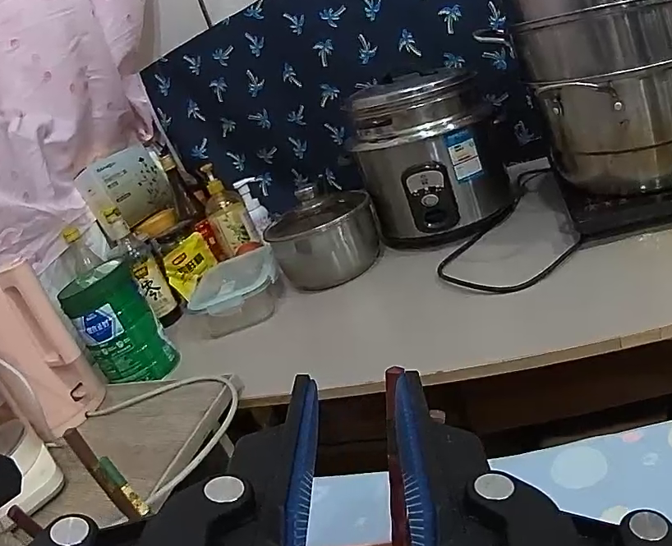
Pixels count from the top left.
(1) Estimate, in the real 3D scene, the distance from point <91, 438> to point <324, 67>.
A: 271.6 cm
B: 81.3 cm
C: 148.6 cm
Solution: B: 81.3 cm
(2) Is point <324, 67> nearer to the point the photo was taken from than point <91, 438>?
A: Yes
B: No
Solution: B: No
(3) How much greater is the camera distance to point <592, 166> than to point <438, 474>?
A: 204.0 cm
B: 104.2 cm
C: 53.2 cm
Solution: C: 53.2 cm
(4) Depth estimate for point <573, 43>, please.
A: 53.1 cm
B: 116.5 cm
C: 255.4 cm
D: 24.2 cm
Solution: A: 53.1 cm
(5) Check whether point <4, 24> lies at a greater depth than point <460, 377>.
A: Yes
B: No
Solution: A: Yes
